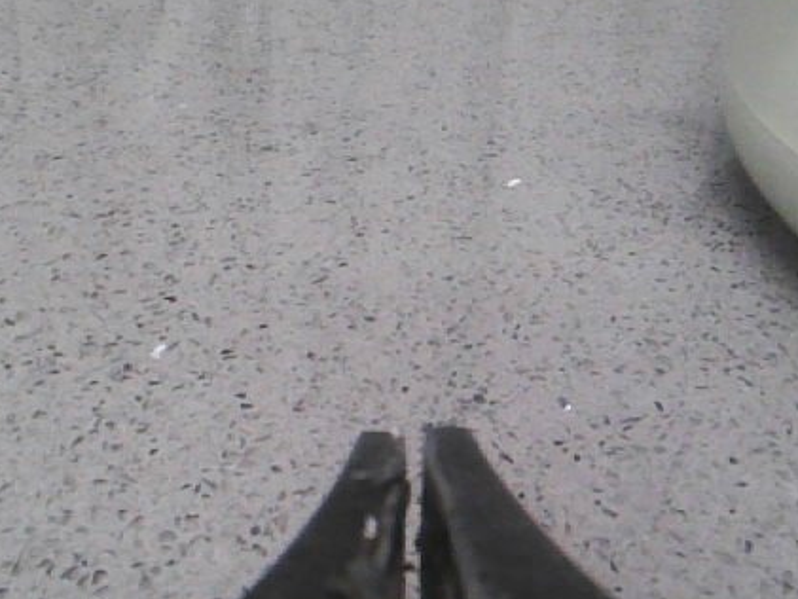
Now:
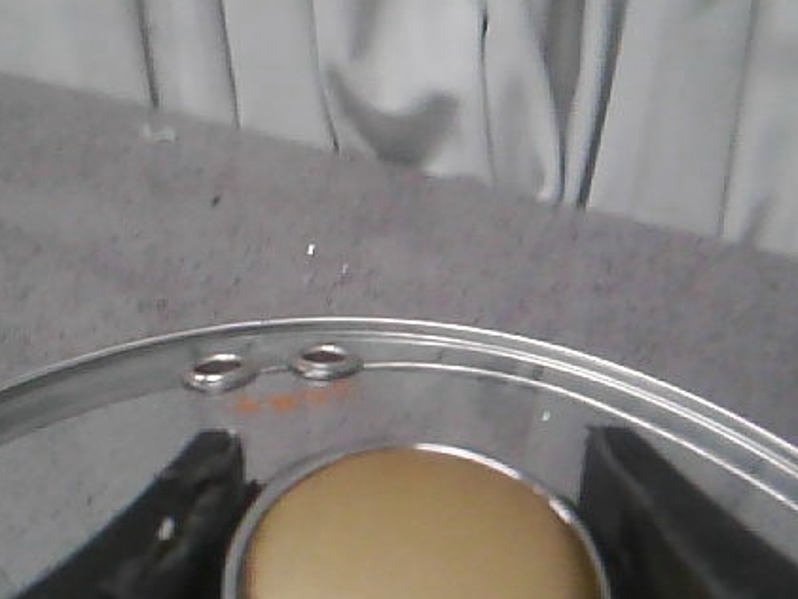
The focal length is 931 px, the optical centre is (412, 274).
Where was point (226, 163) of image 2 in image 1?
out of view
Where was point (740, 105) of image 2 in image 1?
out of view
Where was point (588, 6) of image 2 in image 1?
out of view
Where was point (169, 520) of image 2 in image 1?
on the gripper
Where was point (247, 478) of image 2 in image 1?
on the gripper
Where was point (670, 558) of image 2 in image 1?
on the gripper
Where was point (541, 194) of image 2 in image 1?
out of view
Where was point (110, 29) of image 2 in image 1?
out of view
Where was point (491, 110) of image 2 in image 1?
out of view
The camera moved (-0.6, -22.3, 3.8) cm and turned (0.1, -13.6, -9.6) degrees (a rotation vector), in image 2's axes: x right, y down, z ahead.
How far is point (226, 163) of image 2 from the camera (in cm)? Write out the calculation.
Same point in image 1: out of view, so can't triangulate
Depth by eye ≈ 56.6 cm
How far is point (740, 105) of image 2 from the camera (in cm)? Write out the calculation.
Same point in image 1: out of view, so can't triangulate
Depth by eye ≈ 50.9 cm
